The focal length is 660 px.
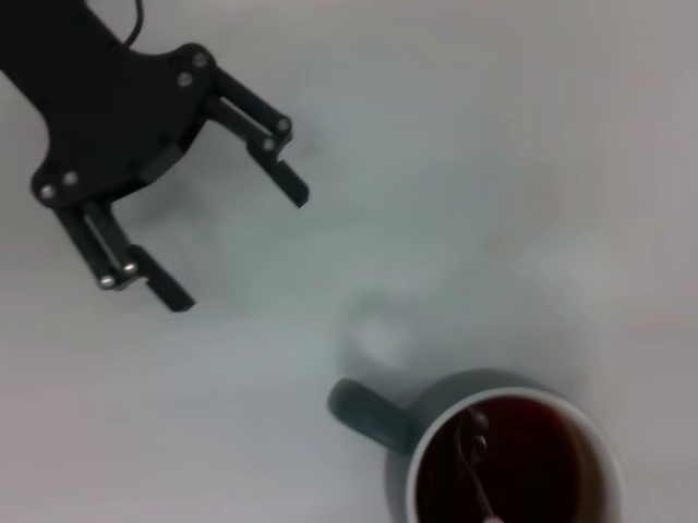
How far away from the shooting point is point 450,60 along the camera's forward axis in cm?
35.7

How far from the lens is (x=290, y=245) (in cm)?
34.2

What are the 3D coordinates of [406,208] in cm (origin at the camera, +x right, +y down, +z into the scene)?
(2.6, -2.8, 34.4)

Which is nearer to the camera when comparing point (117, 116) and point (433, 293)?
point (117, 116)

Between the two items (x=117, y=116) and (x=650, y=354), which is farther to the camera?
(x=650, y=354)

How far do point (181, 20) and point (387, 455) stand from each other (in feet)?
0.840

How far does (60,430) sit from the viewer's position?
327mm

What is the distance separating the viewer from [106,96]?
0.262 m

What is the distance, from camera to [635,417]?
1.063ft

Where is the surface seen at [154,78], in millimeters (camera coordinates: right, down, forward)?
(-80, -73, 264)

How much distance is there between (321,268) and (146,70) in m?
0.127

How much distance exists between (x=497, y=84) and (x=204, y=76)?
0.536 feet

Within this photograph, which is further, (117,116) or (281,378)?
(281,378)

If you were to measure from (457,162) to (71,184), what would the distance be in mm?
187

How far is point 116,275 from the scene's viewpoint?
267 millimetres

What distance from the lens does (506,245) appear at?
0.339 meters

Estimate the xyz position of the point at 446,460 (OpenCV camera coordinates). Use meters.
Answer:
(0.041, 0.089, 0.300)

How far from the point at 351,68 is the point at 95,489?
25.1cm

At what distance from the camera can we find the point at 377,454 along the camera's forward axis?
1.060ft

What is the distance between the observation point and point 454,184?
1.133 feet

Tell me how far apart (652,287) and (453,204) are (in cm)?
10.8
